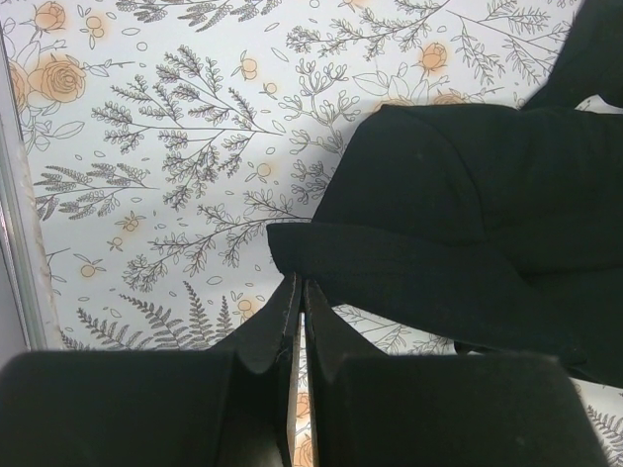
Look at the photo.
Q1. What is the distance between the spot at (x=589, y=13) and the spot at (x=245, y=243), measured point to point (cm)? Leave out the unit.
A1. 29.9

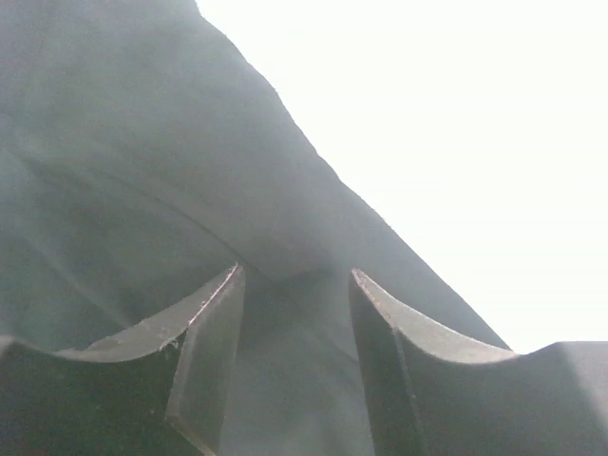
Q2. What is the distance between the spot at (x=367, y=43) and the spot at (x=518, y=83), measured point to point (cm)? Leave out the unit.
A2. 9.2

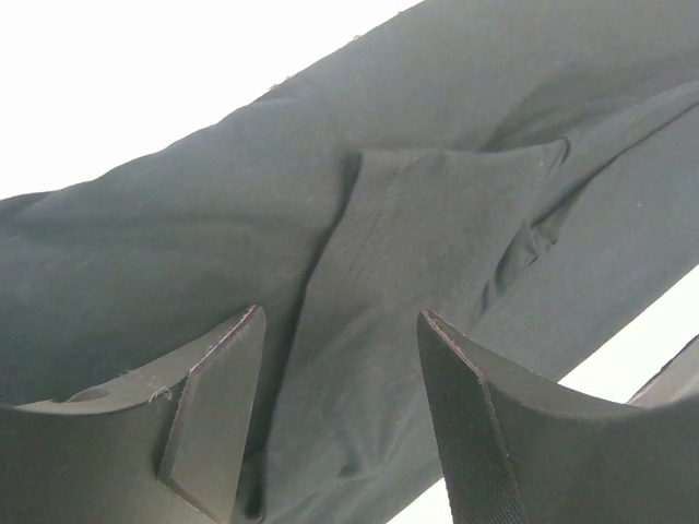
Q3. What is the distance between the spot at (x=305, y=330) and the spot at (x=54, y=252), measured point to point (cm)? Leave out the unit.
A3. 8.5

